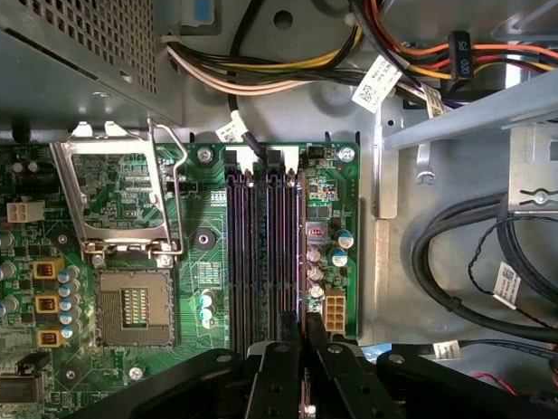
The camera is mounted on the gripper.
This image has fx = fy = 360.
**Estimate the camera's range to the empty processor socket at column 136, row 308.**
about 18.8 cm

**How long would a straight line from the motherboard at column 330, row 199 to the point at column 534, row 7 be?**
about 11.3 cm

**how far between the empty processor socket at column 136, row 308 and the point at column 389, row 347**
about 13.3 cm

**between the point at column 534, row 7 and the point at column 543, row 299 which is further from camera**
the point at column 543, row 299

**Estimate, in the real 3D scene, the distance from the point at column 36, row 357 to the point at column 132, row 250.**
about 8.1 cm

